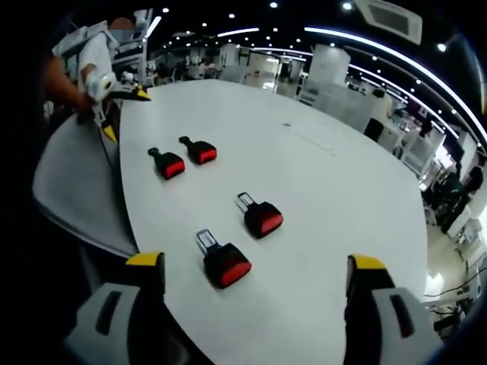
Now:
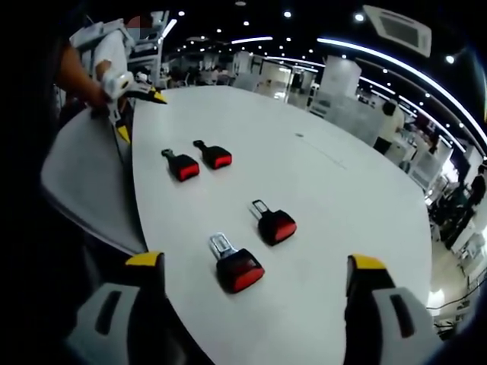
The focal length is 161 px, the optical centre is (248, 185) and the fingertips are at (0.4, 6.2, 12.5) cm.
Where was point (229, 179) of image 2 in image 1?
[214, 174]
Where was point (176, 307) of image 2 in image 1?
[169, 305]
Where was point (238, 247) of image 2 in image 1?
[224, 242]
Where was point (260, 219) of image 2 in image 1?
[246, 212]
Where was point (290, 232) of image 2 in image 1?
[276, 224]
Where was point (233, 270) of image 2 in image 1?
[220, 265]
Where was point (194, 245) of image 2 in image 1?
[182, 242]
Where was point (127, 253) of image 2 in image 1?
[119, 255]
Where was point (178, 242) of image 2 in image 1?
[168, 241]
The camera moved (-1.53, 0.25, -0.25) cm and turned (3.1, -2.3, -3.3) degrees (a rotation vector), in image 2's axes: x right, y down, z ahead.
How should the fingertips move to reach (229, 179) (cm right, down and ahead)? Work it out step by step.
Same point in image 1: (214, 174)
Lens distortion: small
Corrected for the turn = (214, 174) rotated by (-3.1, 2.3, 3.3) degrees = (221, 181)
Disparity in x = 221 − 229 = -8 px, too small to triangulate
Depth ≈ 34.3 cm
Right of the camera ≈ -4.2 cm
Down from the camera ≈ -1.3 cm
Offset = (right, down, depth) − fingertips = (-4.2, -1.3, 34.3) − (0.4, 6.2, 12.5) = (-4.6, -7.5, 21.8) cm
Between the fingers? no
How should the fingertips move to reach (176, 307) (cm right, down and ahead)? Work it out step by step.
Same point in image 1: (169, 305)
Lens distortion: too large to triangulate
Depth ≈ 14.1 cm
Right of the camera ≈ -9.0 cm
Down from the camera ≈ 15.1 cm
Offset = (right, down, depth) − fingertips = (-9.0, 15.1, 14.1) − (0.4, 6.2, 12.5) = (-9.4, 8.9, 1.6) cm
Between the fingers? no
